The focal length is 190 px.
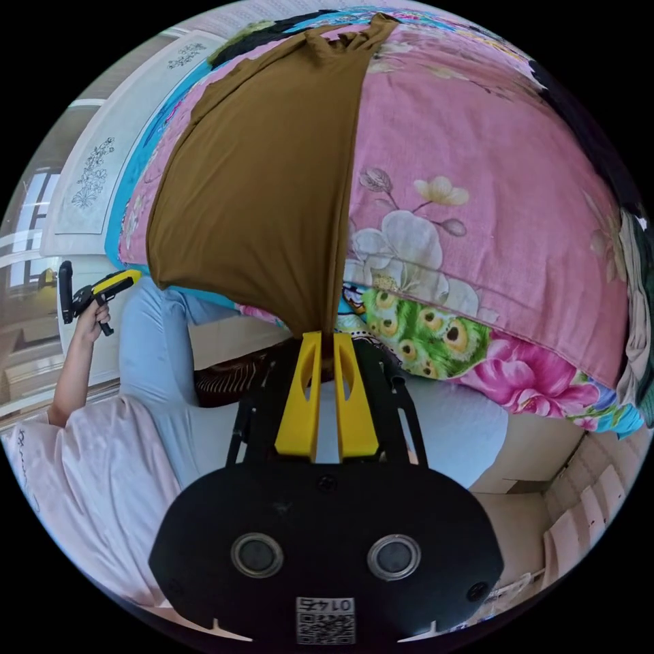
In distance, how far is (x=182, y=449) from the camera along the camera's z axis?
186mm

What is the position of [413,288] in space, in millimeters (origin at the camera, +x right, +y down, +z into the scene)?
(66, -35, 137)

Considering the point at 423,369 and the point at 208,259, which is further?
the point at 208,259

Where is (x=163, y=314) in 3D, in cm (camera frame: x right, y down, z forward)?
(-38.0, -4.4, 34.8)

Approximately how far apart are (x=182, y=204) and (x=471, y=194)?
0.358 m

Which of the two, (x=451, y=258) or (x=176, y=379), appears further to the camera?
(x=176, y=379)

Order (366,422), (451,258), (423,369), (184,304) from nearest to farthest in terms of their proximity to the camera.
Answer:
1. (366,422)
2. (451,258)
3. (423,369)
4. (184,304)

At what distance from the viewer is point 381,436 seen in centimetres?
6.1

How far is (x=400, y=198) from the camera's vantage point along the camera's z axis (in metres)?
0.116

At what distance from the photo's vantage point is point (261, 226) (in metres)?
0.161

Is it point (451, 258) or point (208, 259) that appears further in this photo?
point (208, 259)

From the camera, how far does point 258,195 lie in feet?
0.501

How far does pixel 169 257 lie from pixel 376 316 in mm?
346

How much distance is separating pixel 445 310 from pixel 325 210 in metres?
0.124

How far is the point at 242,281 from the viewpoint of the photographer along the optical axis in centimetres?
20.5

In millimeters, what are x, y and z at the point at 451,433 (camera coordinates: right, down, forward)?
(110, 89, 135)

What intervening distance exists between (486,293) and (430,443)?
0.131 meters

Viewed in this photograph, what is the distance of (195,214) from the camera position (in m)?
0.196

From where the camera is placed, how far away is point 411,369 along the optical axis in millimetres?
172

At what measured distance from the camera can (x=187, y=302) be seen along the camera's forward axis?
0.442 m

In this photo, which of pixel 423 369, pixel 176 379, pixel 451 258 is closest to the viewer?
pixel 451 258

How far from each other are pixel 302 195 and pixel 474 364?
0.202m

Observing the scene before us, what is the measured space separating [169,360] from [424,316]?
437mm
